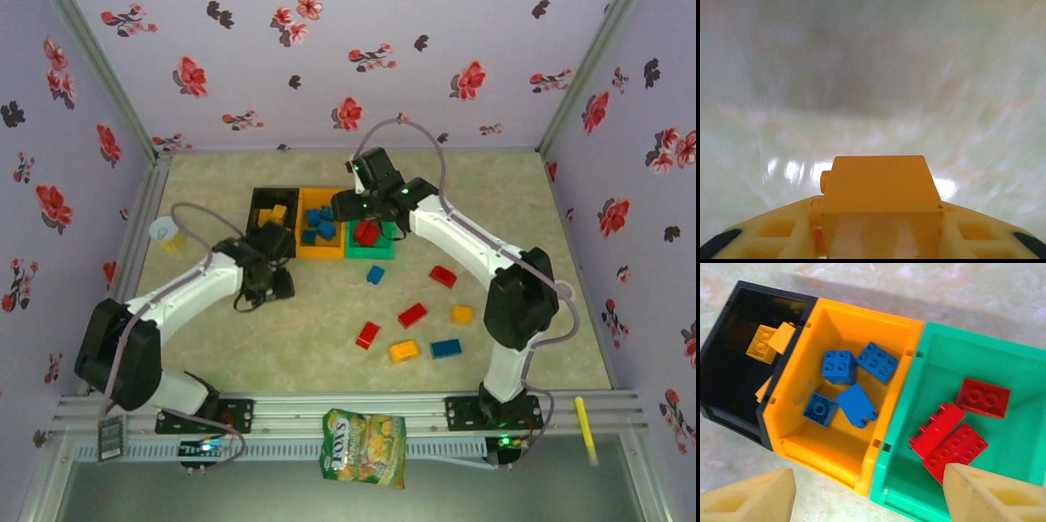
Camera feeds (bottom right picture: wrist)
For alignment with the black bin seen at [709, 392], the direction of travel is left.
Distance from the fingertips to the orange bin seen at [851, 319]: 19cm.
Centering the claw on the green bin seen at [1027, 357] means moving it 14cm to the right and 1cm up.
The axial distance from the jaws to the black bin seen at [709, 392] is 19cm.
